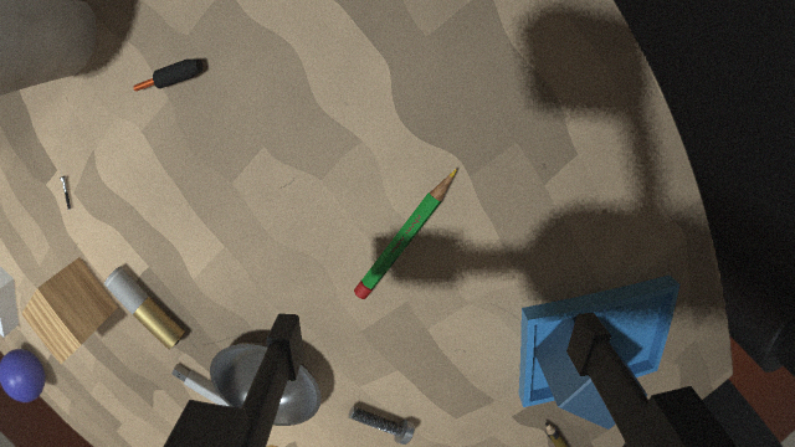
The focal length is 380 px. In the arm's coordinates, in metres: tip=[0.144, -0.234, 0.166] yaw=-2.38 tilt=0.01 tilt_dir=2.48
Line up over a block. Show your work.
Block: pixel (568, 380)
Where the gripper would land: (426, 246)
Gap right in the image ≈ 0.082 m
Gap up in the image ≈ -0.063 m
Image right, in the arm's axes = (cos(yaw), sin(yaw)) = (cos(-2.38), sin(-2.38)) = (-0.724, -0.690)
Image up, in the arm's axes = (-sin(yaw), cos(yaw)) = (0.690, -0.724)
Move = gap right · image right + gap up · image up = 0.082 · (-0.724, -0.690) + (-0.063) · (0.690, -0.724) = (-0.103, -0.011) m
Goal = tip + move = (0.144, -0.234) + (-0.103, -0.011) = (0.041, -0.245) m
Length of the move = √((-0.103)² + (-0.011)²) = 0.104 m
Lined up to begin with (within 0.02 m)? 0.104 ≥ 0.02, so no
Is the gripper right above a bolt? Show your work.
Bolt: pixel (384, 424)
Where the gripper would land: (426, 246)
Gap right in the image ≈ -0.024 m
Gap up in the image ≈ -0.136 m
Image right, in the arm's axes = (cos(yaw), sin(yaw)) = (cos(-2.38), sin(-2.38)) = (-0.724, -0.690)
Image up, in the arm's axes = (-sin(yaw), cos(yaw)) = (0.690, -0.724)
Move = gap right · image right + gap up · image up = -0.024 · (-0.724, -0.690) + (-0.136) · (0.690, -0.724) = (-0.076, 0.115) m
Goal = tip + move = (0.144, -0.234) + (-0.076, 0.115) = (0.068, -0.119) m
Length of the move = √((-0.076)² + 0.115²) = 0.138 m
Lined up (within 0.02 m)? 0.138 ≥ 0.02, so no
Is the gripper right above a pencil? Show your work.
Pencil: pixel (403, 239)
Where the gripper would land: (426, 246)
Gap right in the image ≈ -0.013 m
Gap up in the image ≈ 0.008 m
Image right, in the arm's axes = (cos(yaw), sin(yaw)) = (cos(-2.38), sin(-2.38)) = (-0.724, -0.690)
Image up, in the arm's axes = (-sin(yaw), cos(yaw)) = (0.690, -0.724)
Move = gap right · image right + gap up · image up = -0.013 · (-0.724, -0.690) + 0.008 · (0.690, -0.724) = (0.015, 0.003) m
Goal = tip + move = (0.144, -0.234) + (0.015, 0.003) = (0.159, -0.231) m
Length of the move = √(0.015² + 0.003²) = 0.015 m
Lined up (within 0.02 m)? 0.015 < 0.02, so yes
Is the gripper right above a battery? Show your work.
Battery: pixel (143, 308)
Where the gripper would land: (426, 246)
Gap right in the image ≈ -0.185 m
Gap up in the image ≈ -0.043 m
Image right, in the arm's axes = (cos(yaw), sin(yaw)) = (cos(-2.38), sin(-2.38)) = (-0.724, -0.690)
Image up, in the arm's axes = (-sin(yaw), cos(yaw)) = (0.690, -0.724)
Move = gap right · image right + gap up · image up = -0.185 · (-0.724, -0.690) + (-0.043) · (0.690, -0.724) = (0.104, 0.159) m
Goal = tip + move = (0.144, -0.234) + (0.104, 0.159) = (0.248, -0.075) m
Length of the move = √(0.104² + 0.159²) = 0.190 m
Lined up (within 0.02 m)? 0.190 ≥ 0.02, so no
